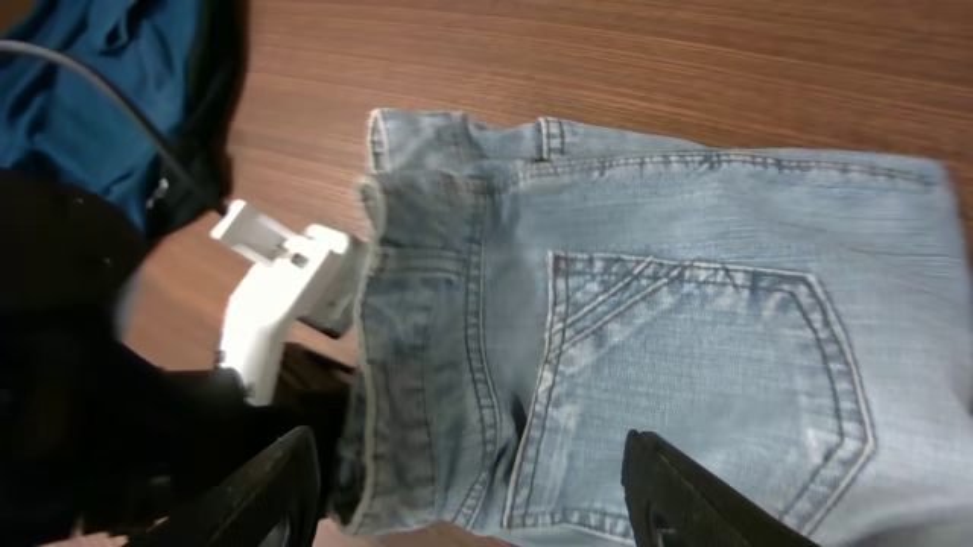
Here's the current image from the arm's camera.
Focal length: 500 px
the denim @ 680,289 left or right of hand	Right.
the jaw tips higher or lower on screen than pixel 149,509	Higher.
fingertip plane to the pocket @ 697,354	12.5 centimeters.
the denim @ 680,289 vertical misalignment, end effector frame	Down: 3.8 centimeters.
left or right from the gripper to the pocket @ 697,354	Right.
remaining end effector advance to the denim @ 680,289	14.8 centimeters.
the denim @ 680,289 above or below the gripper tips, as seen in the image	Above.
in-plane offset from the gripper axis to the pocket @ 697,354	Right: 10.1 centimeters / down: 6.2 centimeters.
